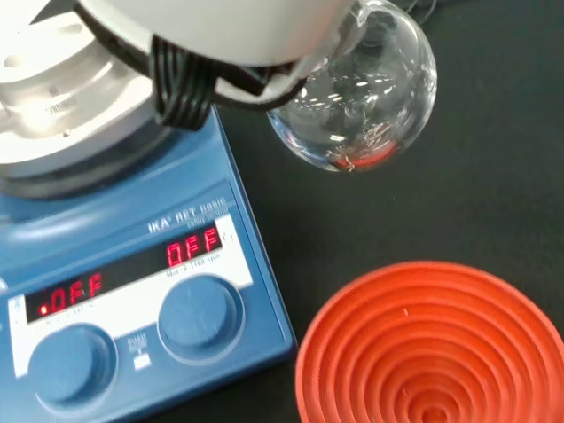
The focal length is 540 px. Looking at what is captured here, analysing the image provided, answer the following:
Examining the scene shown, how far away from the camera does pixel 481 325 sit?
8.69 inches

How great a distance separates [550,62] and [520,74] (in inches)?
0.86

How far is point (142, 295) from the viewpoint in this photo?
0.886ft

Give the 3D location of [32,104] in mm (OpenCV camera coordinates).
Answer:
(-140, -60, 308)

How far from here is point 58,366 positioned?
249 mm

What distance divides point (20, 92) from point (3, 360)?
0.144 metres

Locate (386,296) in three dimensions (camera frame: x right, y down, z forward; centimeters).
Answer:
(4.4, 3.6, 23.0)

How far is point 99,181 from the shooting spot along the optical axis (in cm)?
30.8

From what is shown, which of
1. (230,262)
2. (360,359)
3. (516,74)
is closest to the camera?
(360,359)

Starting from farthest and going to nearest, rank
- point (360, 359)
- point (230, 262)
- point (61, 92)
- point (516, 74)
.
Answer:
point (516, 74), point (61, 92), point (230, 262), point (360, 359)

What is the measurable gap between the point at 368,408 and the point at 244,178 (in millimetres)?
191

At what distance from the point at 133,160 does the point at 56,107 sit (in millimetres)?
52

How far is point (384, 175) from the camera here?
0.341 metres

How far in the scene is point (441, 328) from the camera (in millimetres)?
226

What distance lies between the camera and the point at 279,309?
25.3 centimetres

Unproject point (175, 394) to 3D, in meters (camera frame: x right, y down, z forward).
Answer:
(-0.048, 0.082, 0.244)

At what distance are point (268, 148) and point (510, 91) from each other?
167 mm

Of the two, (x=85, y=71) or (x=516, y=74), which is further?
(x=516, y=74)

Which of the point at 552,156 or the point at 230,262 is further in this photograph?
the point at 552,156

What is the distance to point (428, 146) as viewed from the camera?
1.141ft

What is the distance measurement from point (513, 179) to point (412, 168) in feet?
0.190

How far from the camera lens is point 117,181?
31.3cm

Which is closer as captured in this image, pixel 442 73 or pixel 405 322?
pixel 405 322
